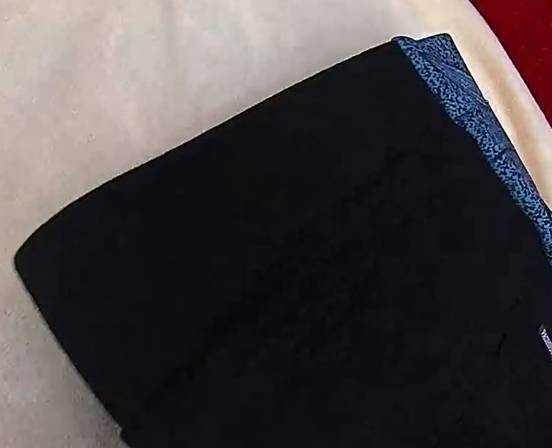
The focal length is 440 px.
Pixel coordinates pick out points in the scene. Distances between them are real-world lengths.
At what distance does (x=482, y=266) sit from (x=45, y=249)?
0.15 metres

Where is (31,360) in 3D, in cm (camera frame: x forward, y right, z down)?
(11.5, -7.7, 3.6)

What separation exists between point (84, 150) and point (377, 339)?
118 mm

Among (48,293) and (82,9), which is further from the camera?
(82,9)

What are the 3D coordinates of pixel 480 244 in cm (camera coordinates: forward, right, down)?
(16.0, 8.0, 0.7)

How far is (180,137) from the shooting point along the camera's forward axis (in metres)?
0.16

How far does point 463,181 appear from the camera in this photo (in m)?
0.17

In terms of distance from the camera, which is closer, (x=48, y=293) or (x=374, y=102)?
(x=48, y=293)

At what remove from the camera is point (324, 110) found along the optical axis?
154 millimetres

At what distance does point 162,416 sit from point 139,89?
0.11 meters

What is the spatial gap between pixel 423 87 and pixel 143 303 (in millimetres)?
138

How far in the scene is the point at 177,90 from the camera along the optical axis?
0.16 metres

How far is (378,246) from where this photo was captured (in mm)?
143

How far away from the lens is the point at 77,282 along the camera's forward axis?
4.40 inches

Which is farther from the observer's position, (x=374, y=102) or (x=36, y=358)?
(x=374, y=102)

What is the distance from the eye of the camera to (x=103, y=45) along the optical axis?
157 millimetres

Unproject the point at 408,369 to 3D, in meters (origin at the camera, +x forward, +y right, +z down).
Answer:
(0.133, 0.043, 0.048)

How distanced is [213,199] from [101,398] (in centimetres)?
6.4

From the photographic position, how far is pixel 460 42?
0.816 ft

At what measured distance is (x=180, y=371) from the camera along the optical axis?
0.11m

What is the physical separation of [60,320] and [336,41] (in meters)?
0.17
